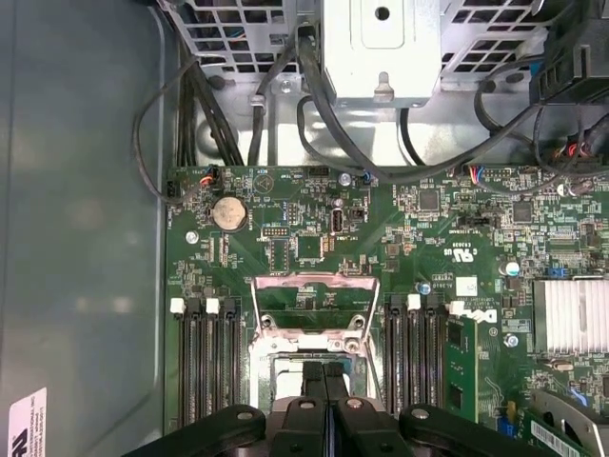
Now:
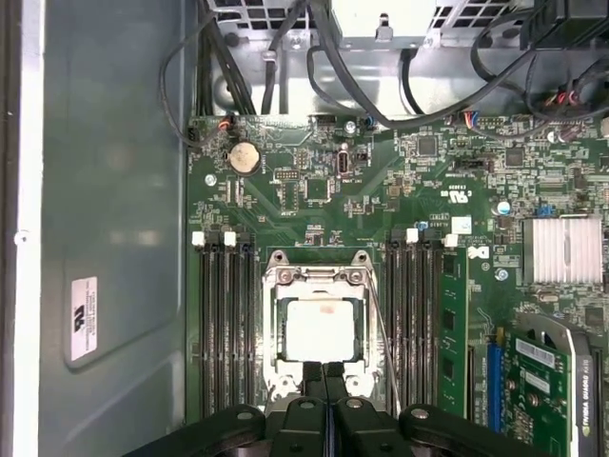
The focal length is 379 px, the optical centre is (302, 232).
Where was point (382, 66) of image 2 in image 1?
[378, 112]
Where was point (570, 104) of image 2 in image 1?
[581, 156]
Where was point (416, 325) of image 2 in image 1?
[418, 397]
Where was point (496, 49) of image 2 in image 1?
[499, 95]
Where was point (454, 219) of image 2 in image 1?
[458, 279]
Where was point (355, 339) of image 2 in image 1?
hidden
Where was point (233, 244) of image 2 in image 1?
[216, 311]
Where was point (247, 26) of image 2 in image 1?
[233, 69]
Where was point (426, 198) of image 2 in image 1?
[428, 257]
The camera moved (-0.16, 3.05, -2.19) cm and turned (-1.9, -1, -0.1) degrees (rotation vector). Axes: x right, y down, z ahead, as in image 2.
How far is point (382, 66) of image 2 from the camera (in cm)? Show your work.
Match in image 1: (378, 112)
Lens distortion: small
With the camera's turn undone = (378, 112) rotated by (1.9, 1, 0.1) degrees = (386, 98)
Disparity in y = 98 - 66 = 32 px
Pixels from centre = 98 - 232 = -134 px
Depth = (focal length × move down - pixels from centre × move ahead) / disparity = (379 × 3.05 - (-134) × (-2.19)) / 32 = (1155.95 - 293.46) / 32 = 862.49 / 32 = 27.0 cm
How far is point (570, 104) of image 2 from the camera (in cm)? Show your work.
Match in image 1: (581, 156)
Lens distortion: small
With the camera's turn undone = (581, 156) rotated by (1.9, 1, 0.1) degrees = (594, 142)
Disparity in y = 142 - 104 = 38 px
Pixels from centre = 142 - 232 = -90 px
Depth = (focal length × move down - pixels from centre × move ahead) / disparity = (379 × 3.05 - (-90) × (-2.19)) / 38 = (1155.95 - 197.1) / 38 = 958.85 / 38 = 25.2 cm
